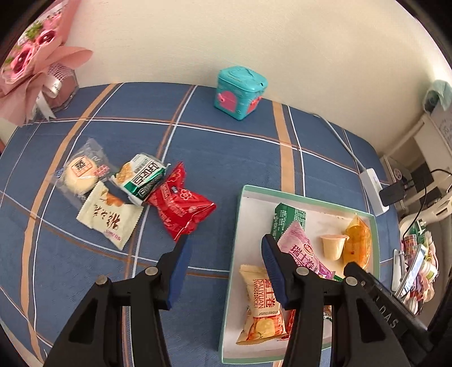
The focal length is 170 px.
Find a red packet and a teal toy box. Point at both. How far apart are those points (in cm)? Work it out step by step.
Red packet: at (181, 208), depth: about 18.4 cm
Teal toy box: at (240, 88), depth: about 25.2 cm
Offset in the image plane: about 20.6 cm
Depth offset = 25.2 - 18.4 = 6.8 cm
Total distance = sqrt(offset in the image plane^2 + depth offset^2) = sqrt(20.6^2 + 6.8^2) = 21.7 cm
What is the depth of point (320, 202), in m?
0.240
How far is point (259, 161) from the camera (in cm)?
27.8
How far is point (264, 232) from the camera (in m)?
0.229
